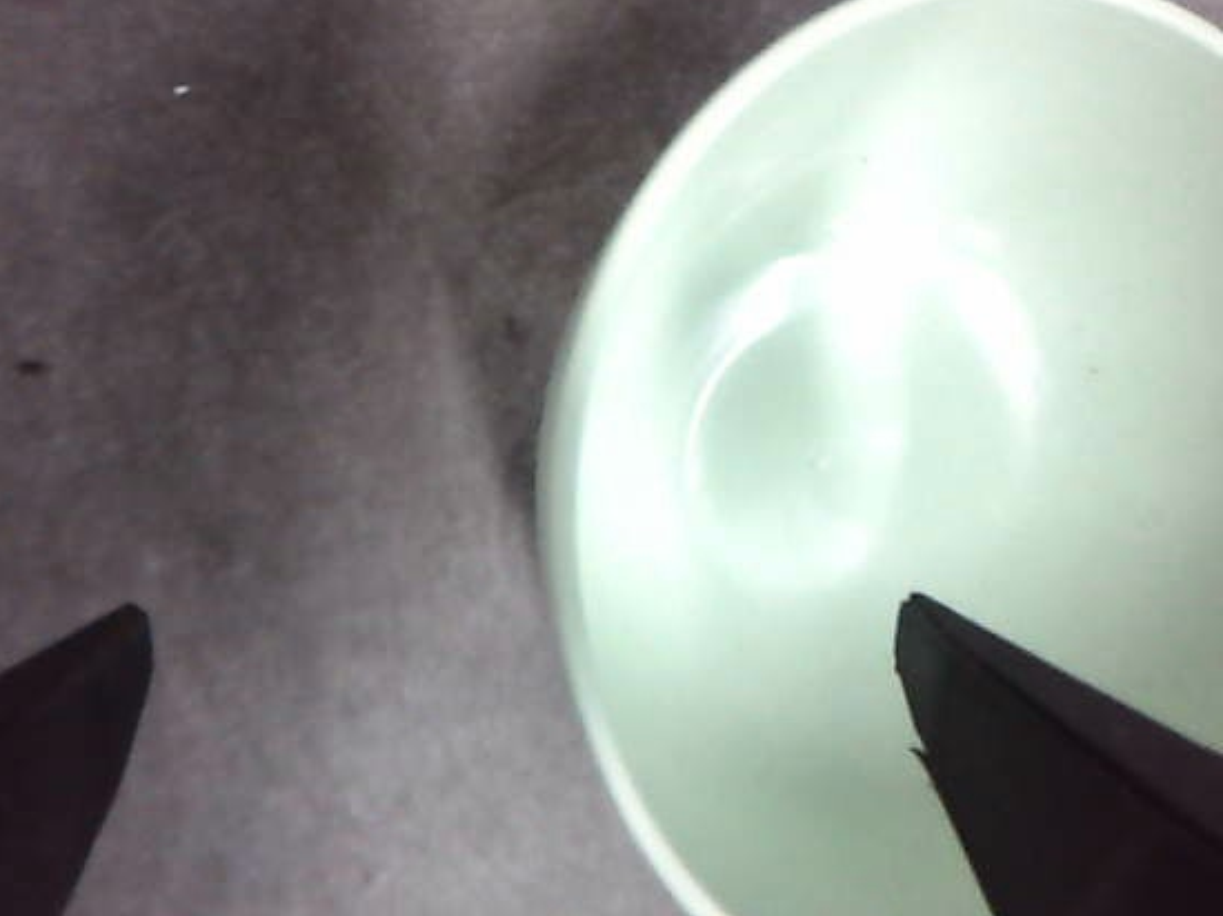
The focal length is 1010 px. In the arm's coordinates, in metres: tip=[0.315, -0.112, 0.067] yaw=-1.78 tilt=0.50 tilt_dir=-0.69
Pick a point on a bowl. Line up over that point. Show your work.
Bowl: at (890, 352)
Going straight down, the gripper lands at: (536, 628)
Gap right in the image: about 0.074 m
Gap up in the image: about 0.039 m
Image right, in the arm's axes = (cos(yaw), sin(yaw)) = (cos(-1.78), sin(-1.78)) = (-0.208, -0.978)
Image up, in the arm's axes = (-sin(yaw), cos(yaw)) = (0.978, -0.208)
Move = gap right * image right + gap up * image up = 0.074 * (-0.208, -0.978) + 0.039 * (0.978, -0.208) = (0.023, -0.080) m
Goal = tip + move = (0.315, -0.112) + (0.023, -0.080) = (0.338, -0.192) m
Length of the move = sqrt(0.023^2 + (-0.080)^2) = 0.083 m
Lined up to begin with (within 0.02 m)? 0.083 >= 0.02, so no
